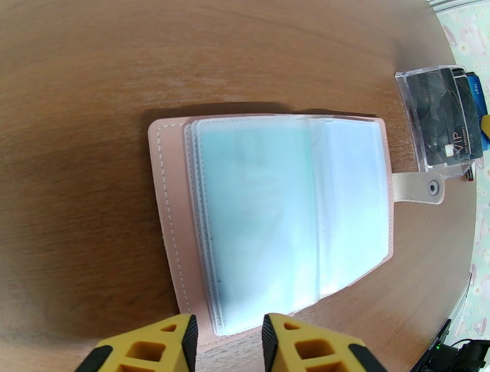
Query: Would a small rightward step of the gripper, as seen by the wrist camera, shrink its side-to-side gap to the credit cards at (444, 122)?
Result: Yes.
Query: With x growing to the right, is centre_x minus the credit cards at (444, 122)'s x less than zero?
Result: Yes.
